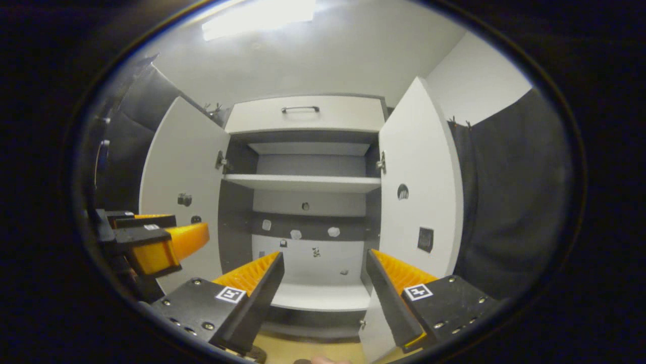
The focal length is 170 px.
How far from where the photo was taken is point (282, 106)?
0.457m

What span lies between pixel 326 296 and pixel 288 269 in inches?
9.26

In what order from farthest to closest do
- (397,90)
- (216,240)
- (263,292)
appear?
(397,90) → (216,240) → (263,292)

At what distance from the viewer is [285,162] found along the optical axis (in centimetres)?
72.0

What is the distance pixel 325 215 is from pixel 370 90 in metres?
2.144

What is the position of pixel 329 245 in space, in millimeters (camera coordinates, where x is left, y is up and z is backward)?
(-23, -285, -645)

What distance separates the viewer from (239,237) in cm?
54.6

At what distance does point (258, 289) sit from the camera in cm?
7.7

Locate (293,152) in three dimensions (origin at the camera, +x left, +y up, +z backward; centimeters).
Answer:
(13.1, 16.1, -67.8)

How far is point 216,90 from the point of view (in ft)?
4.886

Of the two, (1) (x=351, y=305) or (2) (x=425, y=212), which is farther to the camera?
(1) (x=351, y=305)

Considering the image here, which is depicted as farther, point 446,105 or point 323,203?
point 446,105

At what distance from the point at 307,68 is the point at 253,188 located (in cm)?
181.3

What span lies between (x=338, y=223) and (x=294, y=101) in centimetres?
55.0

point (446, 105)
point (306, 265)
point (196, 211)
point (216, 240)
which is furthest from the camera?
point (446, 105)

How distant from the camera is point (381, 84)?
171.0cm

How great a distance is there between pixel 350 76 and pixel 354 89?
11.26 inches

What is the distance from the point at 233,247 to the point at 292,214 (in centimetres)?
29.5

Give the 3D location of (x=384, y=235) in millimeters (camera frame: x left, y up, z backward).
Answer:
(-151, -144, -376)

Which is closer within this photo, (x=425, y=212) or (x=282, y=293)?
(x=425, y=212)

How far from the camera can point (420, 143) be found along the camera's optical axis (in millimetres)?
223

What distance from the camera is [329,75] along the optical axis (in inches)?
63.48

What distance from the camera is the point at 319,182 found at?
43.9cm
